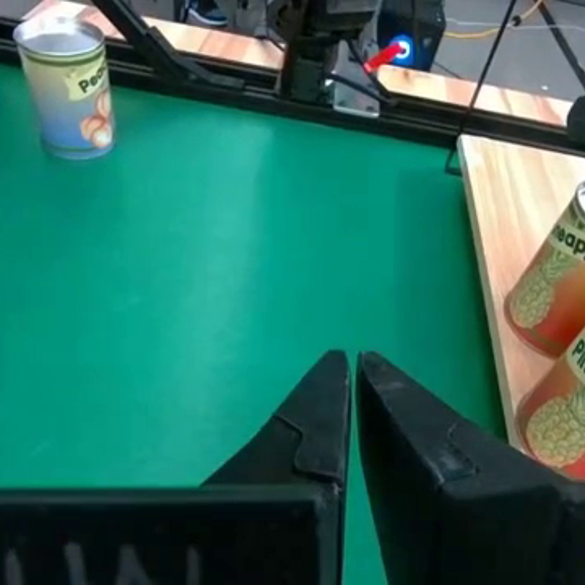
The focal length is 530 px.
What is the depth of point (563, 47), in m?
2.861
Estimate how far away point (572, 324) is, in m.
0.330
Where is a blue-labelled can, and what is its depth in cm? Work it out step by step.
Location: (60, 43)
Edges: (33, 95), (107, 75)
Apparent size = √((107 − 33)² + (95 − 75)²) = 77 px
Real size ≈ 6.2 cm
Distance = focal length × real size / apparent size = 530 × 6.2 / 77 = 42.7 cm
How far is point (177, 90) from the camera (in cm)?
56.5
